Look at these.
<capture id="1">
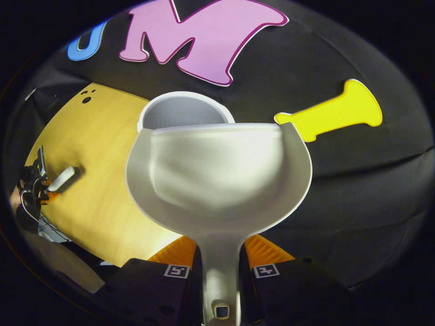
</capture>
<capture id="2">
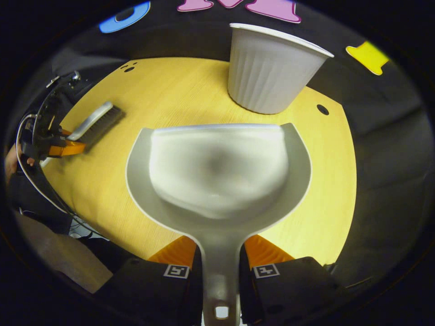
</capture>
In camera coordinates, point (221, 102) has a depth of thirty-five centimetres.
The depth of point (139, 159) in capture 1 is sixteen centimetres.
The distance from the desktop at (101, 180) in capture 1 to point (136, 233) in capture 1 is twenty-four centimetres.
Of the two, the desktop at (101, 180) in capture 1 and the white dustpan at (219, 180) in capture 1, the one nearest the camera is the white dustpan.
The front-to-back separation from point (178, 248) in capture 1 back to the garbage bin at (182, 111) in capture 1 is thirty centimetres.
